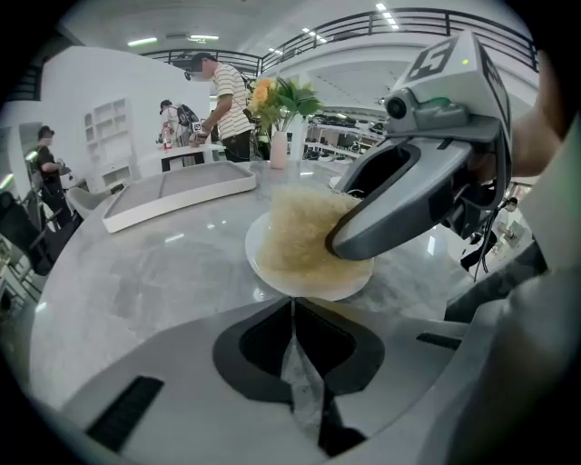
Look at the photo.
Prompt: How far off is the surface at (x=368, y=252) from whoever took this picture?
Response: 85 millimetres

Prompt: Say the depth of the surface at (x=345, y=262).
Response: 108 millimetres

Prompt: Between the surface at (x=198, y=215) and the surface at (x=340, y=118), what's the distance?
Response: 3100 millimetres

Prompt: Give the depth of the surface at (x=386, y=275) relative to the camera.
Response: 143 millimetres

